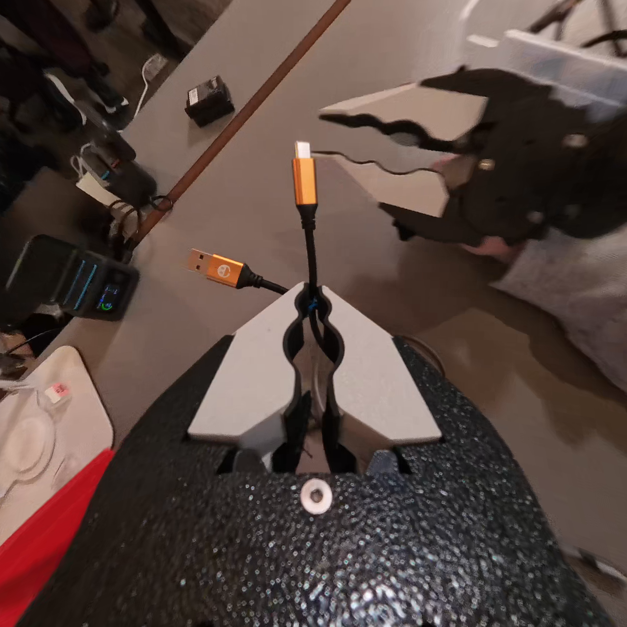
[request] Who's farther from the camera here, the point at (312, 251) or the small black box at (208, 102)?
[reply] The small black box at (208, 102)
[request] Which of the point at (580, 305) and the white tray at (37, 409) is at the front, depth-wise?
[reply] The point at (580, 305)
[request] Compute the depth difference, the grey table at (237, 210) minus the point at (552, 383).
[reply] 11.1 cm
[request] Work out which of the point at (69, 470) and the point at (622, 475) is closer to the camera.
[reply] The point at (622, 475)
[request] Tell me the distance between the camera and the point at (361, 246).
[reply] 28.3 cm
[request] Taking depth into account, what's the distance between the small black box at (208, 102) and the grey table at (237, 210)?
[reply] 15.3 cm
